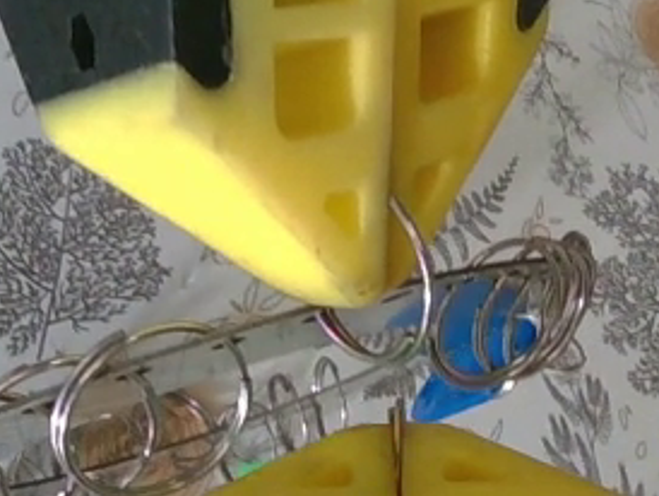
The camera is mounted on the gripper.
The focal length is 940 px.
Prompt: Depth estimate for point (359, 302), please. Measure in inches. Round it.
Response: 4 inches.

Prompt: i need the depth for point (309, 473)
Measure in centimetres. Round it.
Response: 8 centimetres.

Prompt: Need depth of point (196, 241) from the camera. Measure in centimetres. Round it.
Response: 27 centimetres.

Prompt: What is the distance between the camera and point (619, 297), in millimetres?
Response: 307 millimetres.

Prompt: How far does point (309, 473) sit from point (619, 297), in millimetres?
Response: 244 millimetres.

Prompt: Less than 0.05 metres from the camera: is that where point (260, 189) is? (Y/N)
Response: N.

